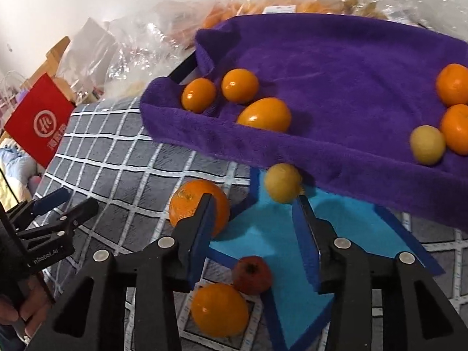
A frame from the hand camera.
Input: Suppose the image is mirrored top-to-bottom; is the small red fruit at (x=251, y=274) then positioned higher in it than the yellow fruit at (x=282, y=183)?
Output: yes
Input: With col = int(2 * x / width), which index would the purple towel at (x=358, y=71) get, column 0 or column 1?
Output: column 1
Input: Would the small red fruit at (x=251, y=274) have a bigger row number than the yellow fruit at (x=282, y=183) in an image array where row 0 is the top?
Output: yes
